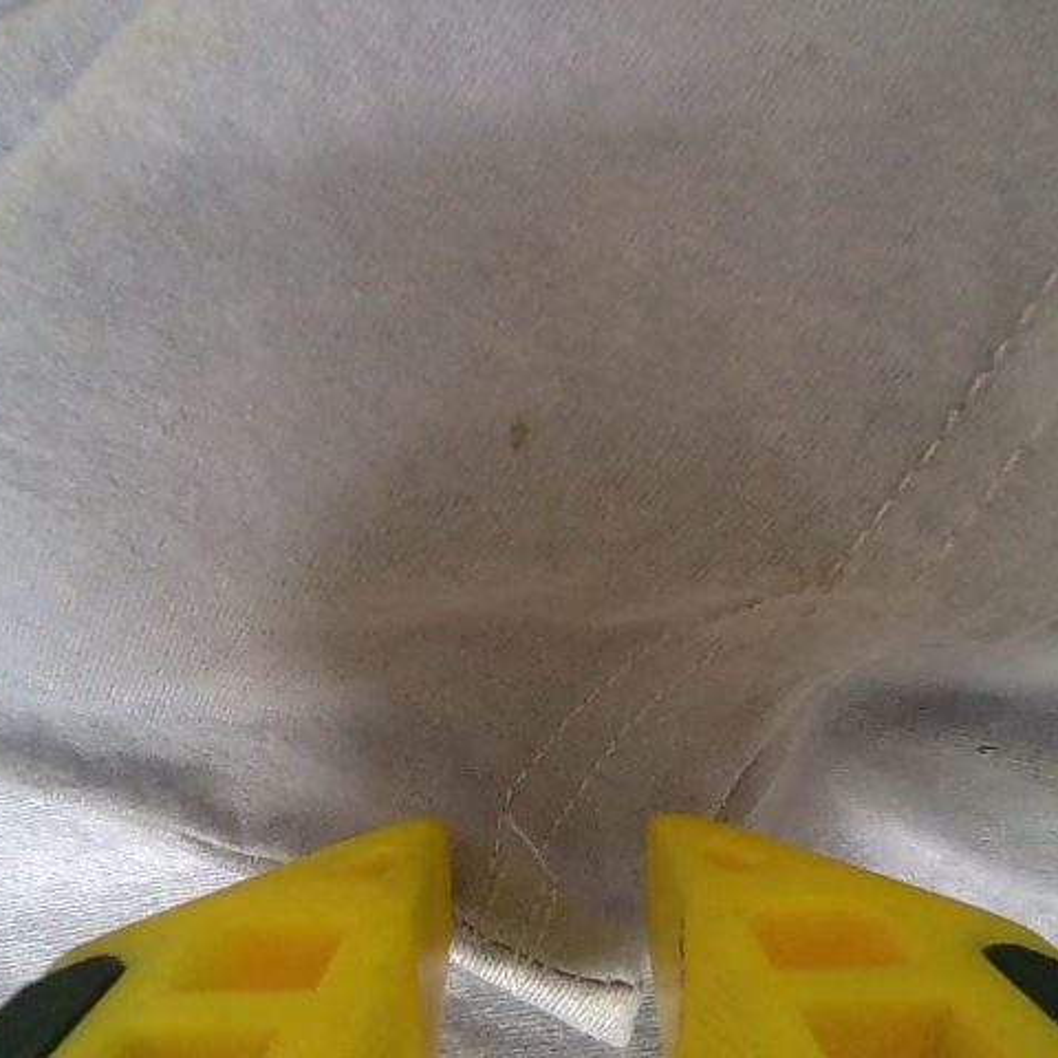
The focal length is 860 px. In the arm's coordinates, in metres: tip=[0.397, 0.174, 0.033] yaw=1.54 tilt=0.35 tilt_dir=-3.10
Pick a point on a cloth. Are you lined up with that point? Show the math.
Cloth: at (534, 424)
Going straight down, the gripper lands at: (549, 810)
Offset right in the picture ≈ -0.001 m
Offset up in the picture ≈ 0.047 m
Picture right, in the arm's axes = (cos(yaw), sin(yaw)) = (cos(1.54), sin(1.54)) = (0.031, 1.000)
Picture up, in the arm's axes = (-sin(yaw), cos(yaw)) = (-1.000, 0.031)
Move = offset right × picture right + offset up × picture up = -0.001 × (0.031, 1.000) + 0.047 × (-1.000, 0.031) = (-0.047, 0.000) m
New position = tip + move = (0.397, 0.174) + (-0.047, 0.000) = (0.350, 0.174) m
Length of the move = √((-0.047)² + 0.000²) = 0.047 m
Lined up (within 0.02 m)? 0.047 ≥ 0.02, so no
